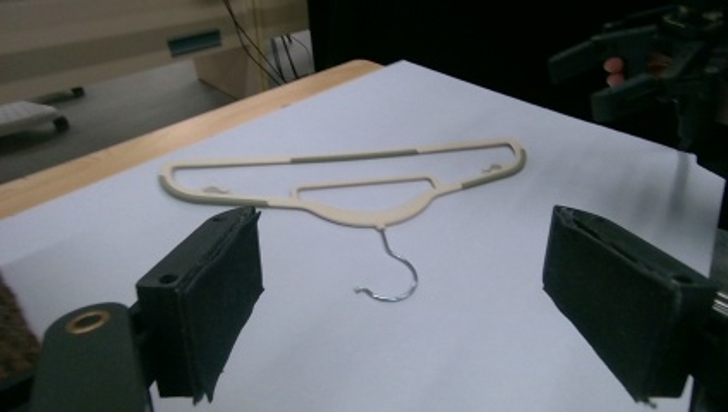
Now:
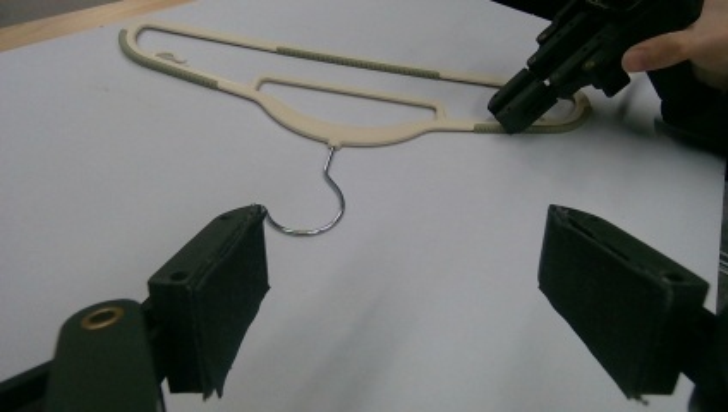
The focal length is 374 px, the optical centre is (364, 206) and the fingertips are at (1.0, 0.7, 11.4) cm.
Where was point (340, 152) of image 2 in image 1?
[387, 232]
